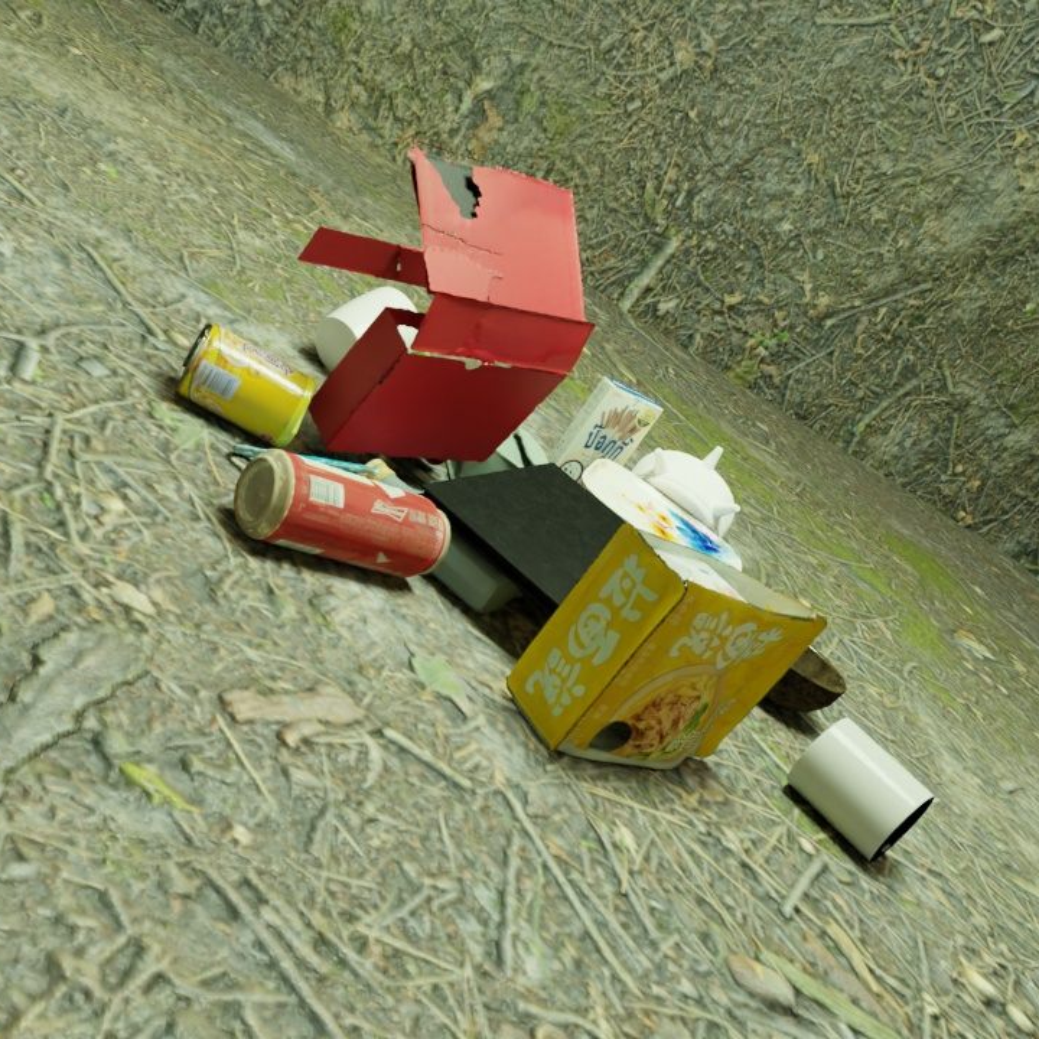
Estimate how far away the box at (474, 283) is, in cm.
115.1
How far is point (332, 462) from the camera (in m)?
1.047
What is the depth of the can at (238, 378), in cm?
110.8
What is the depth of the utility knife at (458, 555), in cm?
116.8
